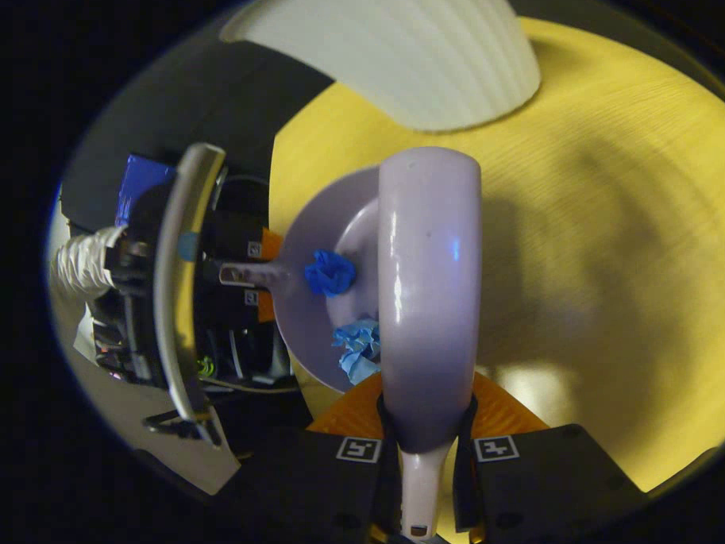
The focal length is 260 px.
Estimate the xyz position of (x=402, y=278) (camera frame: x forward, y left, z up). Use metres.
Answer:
(0.083, -0.013, -0.002)

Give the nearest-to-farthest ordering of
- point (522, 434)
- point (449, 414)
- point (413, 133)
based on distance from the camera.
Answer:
point (522, 434) < point (449, 414) < point (413, 133)

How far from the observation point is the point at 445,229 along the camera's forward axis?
0.254ft

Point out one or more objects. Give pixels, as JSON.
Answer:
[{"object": "broom handle", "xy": [419, 491]}]

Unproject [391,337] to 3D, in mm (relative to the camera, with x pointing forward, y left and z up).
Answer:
(89, -10, -27)

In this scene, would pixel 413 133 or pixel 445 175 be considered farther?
pixel 413 133

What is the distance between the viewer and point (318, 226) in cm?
27.8

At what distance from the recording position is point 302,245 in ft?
0.931

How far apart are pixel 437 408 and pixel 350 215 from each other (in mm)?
235

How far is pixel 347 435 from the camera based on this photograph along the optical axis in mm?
80

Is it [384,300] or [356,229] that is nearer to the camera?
[384,300]

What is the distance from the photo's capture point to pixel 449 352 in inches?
3.18

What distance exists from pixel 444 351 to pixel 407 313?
0.020 meters

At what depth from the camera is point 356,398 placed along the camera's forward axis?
0.361ft

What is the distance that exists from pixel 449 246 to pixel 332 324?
0.227 metres

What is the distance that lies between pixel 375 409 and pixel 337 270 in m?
0.180

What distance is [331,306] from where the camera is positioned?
28.8 cm

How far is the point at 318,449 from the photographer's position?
6.5cm
